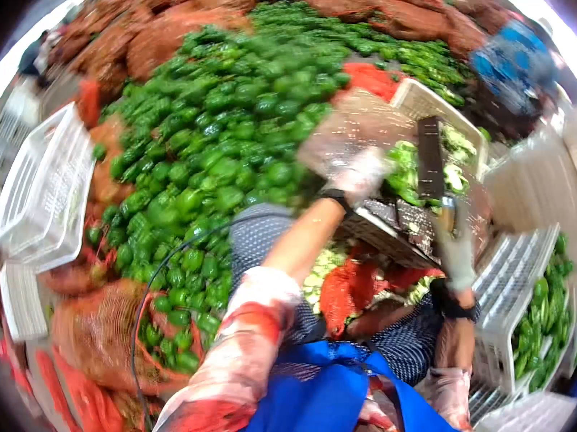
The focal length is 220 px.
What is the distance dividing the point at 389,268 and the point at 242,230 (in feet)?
1.825

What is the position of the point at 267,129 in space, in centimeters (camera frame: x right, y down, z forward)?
(-7.6, -31.5, 76.2)

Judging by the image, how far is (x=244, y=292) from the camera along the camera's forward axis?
0.853 feet

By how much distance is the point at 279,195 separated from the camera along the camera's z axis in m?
0.699

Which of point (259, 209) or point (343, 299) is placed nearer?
point (259, 209)

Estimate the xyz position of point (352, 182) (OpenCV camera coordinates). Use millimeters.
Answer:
(102, -53, 340)

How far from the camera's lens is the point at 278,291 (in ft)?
0.845

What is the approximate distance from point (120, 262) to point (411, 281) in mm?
1114

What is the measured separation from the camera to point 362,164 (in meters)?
0.356

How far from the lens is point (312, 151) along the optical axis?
0.478 m

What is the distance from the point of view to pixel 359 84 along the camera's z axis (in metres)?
0.674

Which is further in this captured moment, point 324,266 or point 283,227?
point 324,266

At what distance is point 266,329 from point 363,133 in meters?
0.465

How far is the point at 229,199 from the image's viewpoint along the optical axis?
66.4cm

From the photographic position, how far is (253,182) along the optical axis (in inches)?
28.72

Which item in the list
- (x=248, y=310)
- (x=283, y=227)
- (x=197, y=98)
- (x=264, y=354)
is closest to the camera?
(x=264, y=354)

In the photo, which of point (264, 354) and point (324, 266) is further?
point (324, 266)

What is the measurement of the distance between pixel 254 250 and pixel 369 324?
20.76 inches

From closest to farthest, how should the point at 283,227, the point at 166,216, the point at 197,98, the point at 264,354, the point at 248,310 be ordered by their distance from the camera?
the point at 264,354, the point at 248,310, the point at 283,227, the point at 166,216, the point at 197,98

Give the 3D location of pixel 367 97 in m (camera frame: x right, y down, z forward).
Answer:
(0.209, -0.323, 0.509)

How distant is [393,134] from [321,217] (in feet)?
1.105

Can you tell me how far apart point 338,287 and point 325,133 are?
451 mm

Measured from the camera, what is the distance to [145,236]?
656 millimetres
